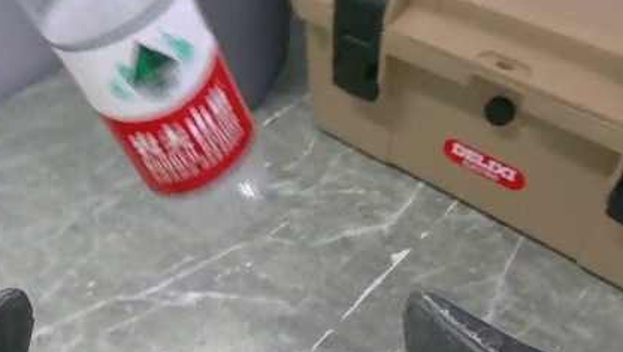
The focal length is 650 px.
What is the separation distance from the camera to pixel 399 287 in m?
0.570

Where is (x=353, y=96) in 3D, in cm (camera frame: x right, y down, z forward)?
(3.8, -7.7, 64.7)

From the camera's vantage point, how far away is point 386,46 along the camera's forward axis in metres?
0.551

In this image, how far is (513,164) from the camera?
1.864ft

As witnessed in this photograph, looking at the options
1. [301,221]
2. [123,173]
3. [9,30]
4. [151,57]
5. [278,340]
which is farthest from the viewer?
[9,30]

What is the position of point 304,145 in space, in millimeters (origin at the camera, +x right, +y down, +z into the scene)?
(-10, -32, 705)

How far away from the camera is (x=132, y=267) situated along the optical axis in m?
0.578

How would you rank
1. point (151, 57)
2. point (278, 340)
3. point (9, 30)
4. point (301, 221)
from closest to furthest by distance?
point (151, 57)
point (278, 340)
point (301, 221)
point (9, 30)

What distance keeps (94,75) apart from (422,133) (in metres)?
0.415

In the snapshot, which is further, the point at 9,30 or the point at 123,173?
the point at 9,30

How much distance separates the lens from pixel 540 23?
0.488 m

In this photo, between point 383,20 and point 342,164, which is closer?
point 383,20

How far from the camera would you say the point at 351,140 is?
2.268 feet

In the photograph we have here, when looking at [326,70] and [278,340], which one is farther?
[326,70]

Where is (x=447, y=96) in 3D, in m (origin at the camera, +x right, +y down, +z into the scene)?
(0.112, -0.066, 0.569)

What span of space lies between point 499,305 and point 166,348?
28.2 centimetres

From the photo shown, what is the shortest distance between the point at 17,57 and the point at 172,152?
603mm

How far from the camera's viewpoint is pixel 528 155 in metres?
0.551

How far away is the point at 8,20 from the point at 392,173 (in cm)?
48.1

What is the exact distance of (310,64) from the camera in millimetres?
661

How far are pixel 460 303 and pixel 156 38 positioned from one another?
1.304 ft

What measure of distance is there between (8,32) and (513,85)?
579 mm

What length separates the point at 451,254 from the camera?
1.962 ft
